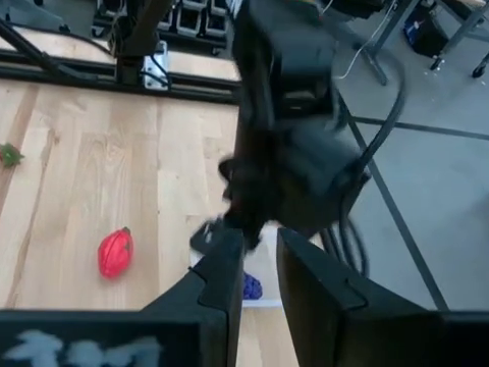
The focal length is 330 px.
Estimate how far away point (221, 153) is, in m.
0.69
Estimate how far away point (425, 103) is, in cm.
295.8
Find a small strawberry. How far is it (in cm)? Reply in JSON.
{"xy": [8, 154], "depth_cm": 52.5}
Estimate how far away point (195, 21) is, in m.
2.22
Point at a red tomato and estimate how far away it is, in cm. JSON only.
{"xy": [117, 245], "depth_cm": 46.9}
